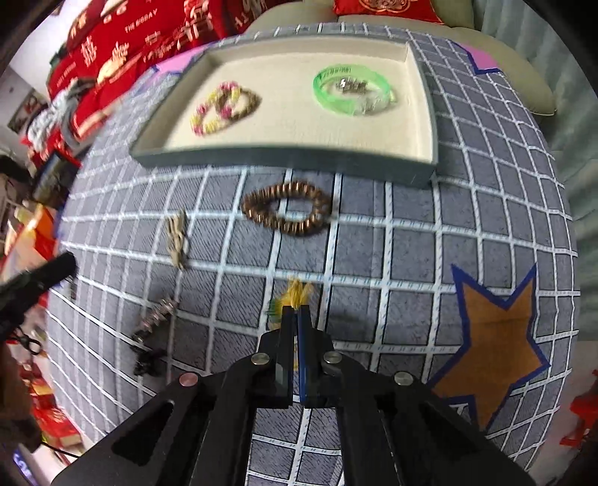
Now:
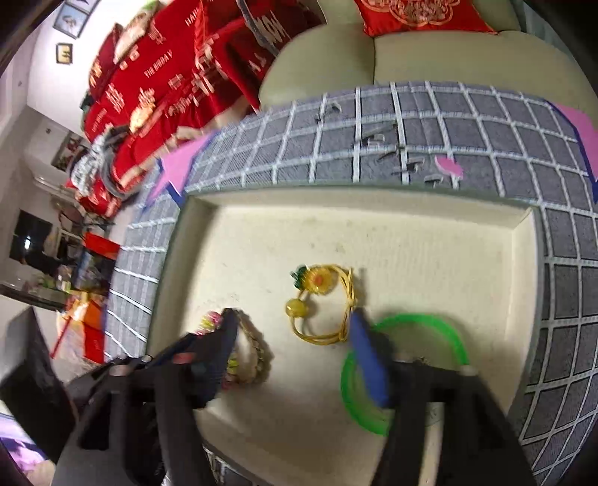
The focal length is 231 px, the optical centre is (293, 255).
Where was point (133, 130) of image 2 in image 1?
[100, 80]
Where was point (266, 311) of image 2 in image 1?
[259, 85]
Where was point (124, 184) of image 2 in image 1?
[82, 132]
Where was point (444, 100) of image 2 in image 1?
[372, 28]
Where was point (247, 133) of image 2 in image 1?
[243, 39]
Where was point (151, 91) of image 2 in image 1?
[127, 45]
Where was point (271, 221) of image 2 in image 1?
[263, 59]
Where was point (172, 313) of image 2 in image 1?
[172, 112]
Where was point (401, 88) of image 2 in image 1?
[347, 24]
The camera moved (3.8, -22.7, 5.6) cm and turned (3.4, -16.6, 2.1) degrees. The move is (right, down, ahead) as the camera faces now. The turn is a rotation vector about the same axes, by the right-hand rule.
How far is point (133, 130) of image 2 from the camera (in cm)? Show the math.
Match in image 1: (100, 80)
Lens distortion: too large to triangulate
Depth ≈ 114.9 cm
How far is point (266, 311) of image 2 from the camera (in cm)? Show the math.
Match in image 1: (259, 85)
Lens distortion: too large to triangulate
Depth ≈ 17.1 cm
